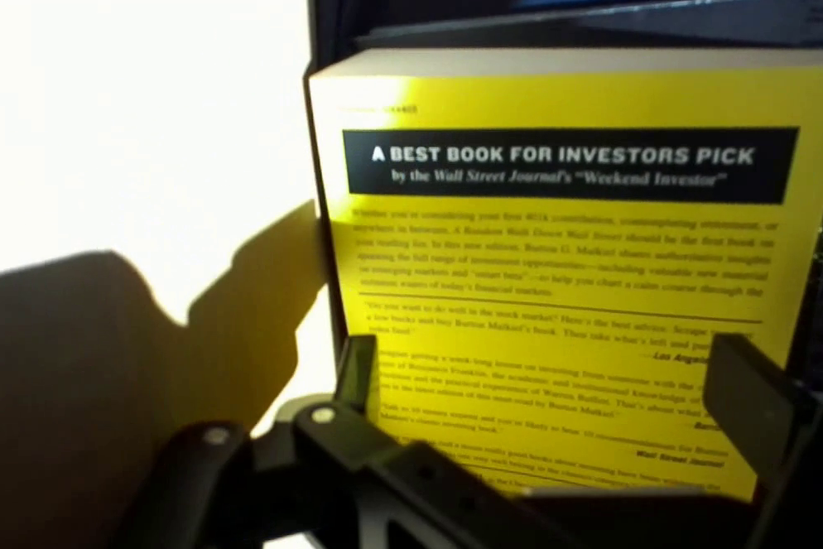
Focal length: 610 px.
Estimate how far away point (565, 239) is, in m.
0.176
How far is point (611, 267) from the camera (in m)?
0.176
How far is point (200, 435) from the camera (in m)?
0.105
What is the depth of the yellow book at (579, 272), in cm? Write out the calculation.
Physical span ≈ 13.7 cm
Edge pixels: (338, 270), (807, 274)
Span in pixels = √((807 - 338)² + (274 - 270)²) = 469 px
Distance from the camera = focal length × physical span / span in pixels = 610 × 13.7 / 469 = 17.8 cm
